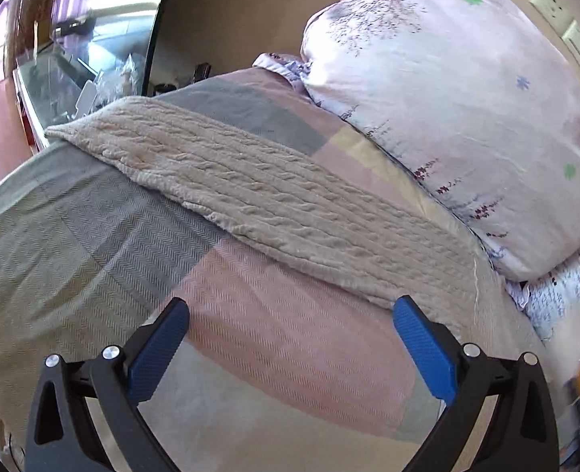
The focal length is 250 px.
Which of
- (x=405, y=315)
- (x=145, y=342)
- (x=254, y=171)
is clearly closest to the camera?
(x=145, y=342)

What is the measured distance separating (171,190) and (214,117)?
10.5 cm

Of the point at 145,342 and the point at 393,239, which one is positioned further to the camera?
the point at 393,239

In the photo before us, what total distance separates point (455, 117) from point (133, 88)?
720 millimetres

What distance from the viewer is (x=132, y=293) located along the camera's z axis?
10.6cm

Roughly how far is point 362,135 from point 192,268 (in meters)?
0.281

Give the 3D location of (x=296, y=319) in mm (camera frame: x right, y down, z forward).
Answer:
(4, 49, 139)

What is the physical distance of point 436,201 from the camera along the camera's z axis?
31.0 centimetres

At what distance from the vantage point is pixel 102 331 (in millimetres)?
89

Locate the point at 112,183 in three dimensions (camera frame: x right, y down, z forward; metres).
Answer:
(-0.118, -0.035, 0.131)

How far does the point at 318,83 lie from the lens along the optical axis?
11.72 inches

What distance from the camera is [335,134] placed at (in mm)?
274

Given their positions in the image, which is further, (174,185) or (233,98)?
(233,98)

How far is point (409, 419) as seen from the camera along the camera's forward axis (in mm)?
127

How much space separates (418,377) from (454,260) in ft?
0.570

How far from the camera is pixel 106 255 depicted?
4.26 inches

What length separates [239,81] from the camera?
264 millimetres
